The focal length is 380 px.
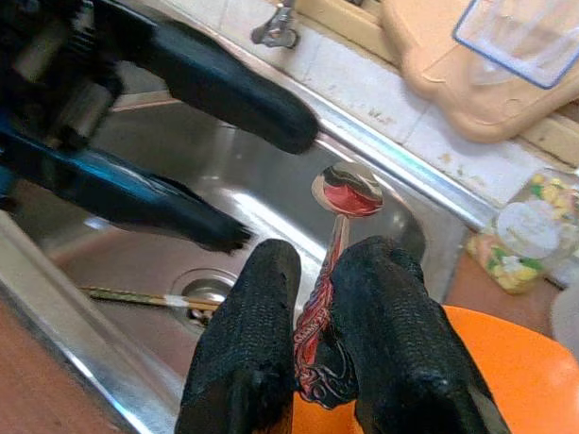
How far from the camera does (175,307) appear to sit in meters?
0.430

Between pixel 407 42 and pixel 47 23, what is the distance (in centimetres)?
48.5

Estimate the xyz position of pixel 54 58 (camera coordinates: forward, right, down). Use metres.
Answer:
(0.111, -0.070, -0.047)

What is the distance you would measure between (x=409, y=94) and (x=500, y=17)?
13.9 centimetres

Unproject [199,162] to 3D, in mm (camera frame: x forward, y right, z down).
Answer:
(548, -130, -78)

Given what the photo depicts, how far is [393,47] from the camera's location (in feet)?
1.723

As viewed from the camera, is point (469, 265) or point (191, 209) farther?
point (469, 265)

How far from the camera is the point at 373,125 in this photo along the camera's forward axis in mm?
568

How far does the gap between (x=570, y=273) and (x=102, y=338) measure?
20.13 inches

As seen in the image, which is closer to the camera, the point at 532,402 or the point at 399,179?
the point at 532,402

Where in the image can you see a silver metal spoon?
[339,214]

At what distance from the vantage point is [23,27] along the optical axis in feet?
0.333

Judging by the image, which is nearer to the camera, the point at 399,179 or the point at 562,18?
the point at 562,18

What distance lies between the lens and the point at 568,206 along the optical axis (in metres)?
0.364

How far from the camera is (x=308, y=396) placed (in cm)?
9.6

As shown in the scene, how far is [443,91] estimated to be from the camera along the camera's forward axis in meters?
0.489

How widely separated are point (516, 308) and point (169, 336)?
0.365 meters

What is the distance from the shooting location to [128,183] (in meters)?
0.115
